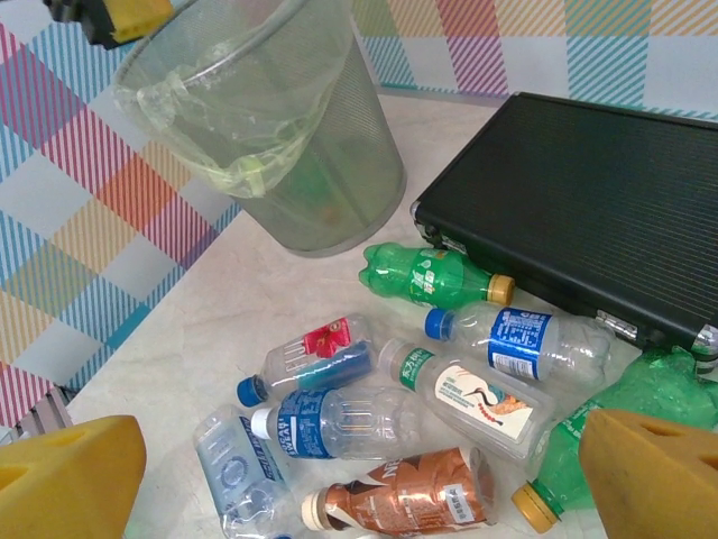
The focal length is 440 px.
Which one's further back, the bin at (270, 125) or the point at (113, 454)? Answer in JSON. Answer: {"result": "bin at (270, 125)"}
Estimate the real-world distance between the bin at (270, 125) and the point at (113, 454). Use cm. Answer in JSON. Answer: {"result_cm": 36.4}
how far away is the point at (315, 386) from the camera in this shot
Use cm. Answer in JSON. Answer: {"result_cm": 44.2}
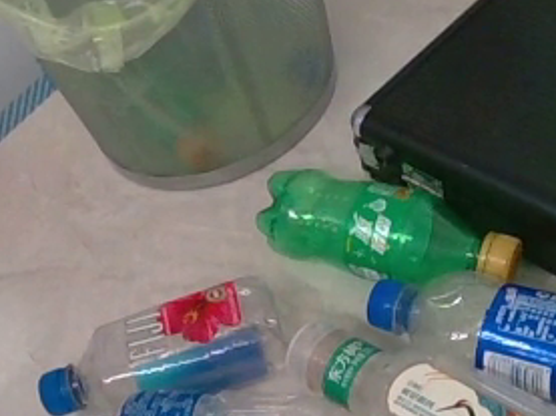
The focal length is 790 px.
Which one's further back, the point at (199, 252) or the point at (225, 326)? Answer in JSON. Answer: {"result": "point at (199, 252)"}
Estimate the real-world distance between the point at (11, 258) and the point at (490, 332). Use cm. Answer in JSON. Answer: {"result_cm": 39.1}
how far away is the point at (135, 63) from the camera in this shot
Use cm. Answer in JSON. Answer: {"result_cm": 51.0}
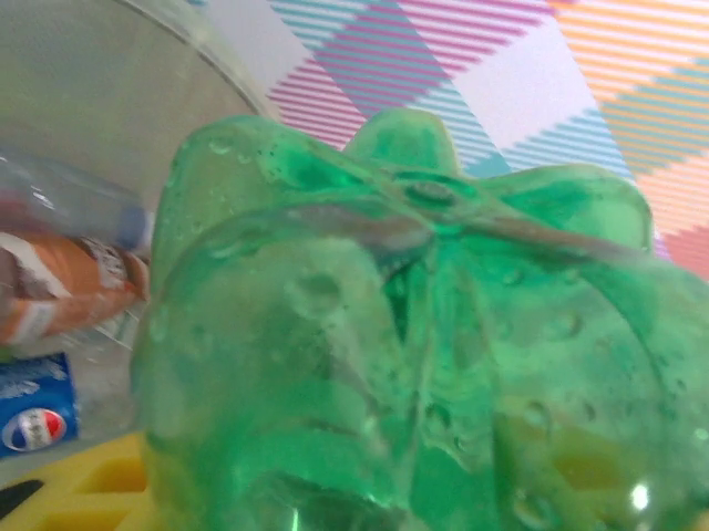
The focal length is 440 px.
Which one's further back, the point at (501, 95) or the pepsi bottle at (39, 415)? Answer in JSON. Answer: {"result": "point at (501, 95)"}
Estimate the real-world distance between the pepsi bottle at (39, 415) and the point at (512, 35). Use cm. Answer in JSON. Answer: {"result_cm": 41.1}
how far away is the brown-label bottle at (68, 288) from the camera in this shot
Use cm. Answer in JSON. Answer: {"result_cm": 23.5}
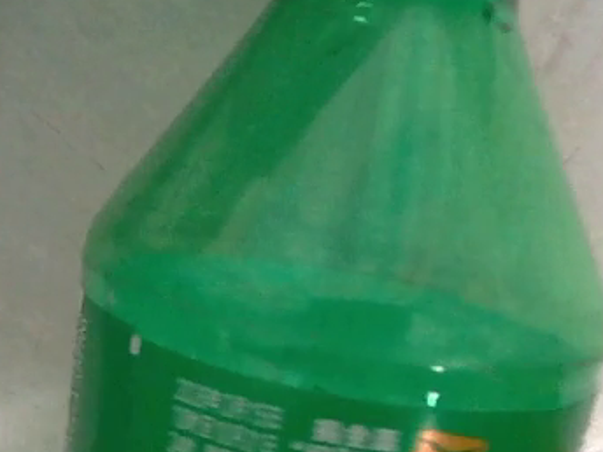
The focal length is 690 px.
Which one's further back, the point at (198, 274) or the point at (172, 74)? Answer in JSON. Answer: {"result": "point at (172, 74)"}
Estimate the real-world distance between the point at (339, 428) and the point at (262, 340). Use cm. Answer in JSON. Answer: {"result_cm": 1.1}
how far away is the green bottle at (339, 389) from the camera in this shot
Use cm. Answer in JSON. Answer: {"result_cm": 6.2}
